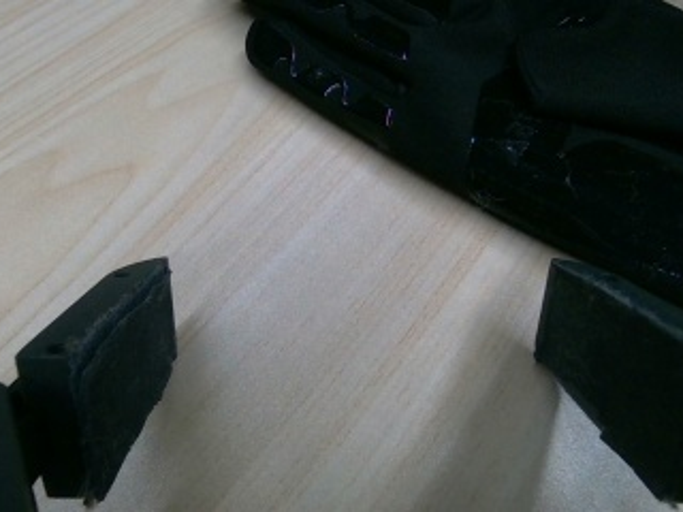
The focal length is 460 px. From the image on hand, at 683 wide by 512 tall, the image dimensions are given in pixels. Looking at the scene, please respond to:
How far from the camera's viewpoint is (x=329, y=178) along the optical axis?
0.128 meters

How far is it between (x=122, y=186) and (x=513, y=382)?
11.1cm

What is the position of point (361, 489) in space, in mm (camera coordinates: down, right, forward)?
(47, 4, 94)

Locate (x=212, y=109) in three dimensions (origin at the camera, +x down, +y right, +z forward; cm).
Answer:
(-4.4, -3.9, 13.8)

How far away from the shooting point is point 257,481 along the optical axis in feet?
0.306

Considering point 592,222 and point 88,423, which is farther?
point 592,222

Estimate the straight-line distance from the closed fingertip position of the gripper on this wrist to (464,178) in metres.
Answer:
0.042

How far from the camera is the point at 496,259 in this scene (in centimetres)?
11.9

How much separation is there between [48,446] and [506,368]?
9.0 cm

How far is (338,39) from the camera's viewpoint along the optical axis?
0.454 ft

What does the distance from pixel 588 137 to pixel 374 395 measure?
9.0 cm

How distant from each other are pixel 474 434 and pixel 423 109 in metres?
0.083

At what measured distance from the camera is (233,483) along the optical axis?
0.304 ft

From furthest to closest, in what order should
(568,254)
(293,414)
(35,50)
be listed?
1. (35,50)
2. (568,254)
3. (293,414)

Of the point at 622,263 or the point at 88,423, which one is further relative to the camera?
the point at 622,263

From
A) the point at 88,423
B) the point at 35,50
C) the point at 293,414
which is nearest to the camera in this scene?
the point at 88,423

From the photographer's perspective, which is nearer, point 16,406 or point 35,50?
point 16,406

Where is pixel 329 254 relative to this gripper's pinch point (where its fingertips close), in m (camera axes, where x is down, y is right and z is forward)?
(-0.008, -0.006, 0.004)

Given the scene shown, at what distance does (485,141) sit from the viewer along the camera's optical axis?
126 mm

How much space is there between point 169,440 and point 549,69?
0.138m

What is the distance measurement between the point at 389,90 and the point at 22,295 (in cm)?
11.0

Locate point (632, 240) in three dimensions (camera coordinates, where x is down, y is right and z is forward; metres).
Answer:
(-0.004, 0.067, 0.110)

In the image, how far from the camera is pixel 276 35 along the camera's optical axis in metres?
0.142

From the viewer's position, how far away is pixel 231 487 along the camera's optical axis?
9.2 centimetres

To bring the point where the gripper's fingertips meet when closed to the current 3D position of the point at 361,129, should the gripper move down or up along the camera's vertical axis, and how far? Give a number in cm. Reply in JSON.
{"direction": "up", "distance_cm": 4.4}

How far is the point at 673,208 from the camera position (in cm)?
12.0

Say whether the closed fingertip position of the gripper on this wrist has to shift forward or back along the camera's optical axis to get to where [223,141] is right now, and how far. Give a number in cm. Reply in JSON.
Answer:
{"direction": "forward", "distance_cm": 1.9}
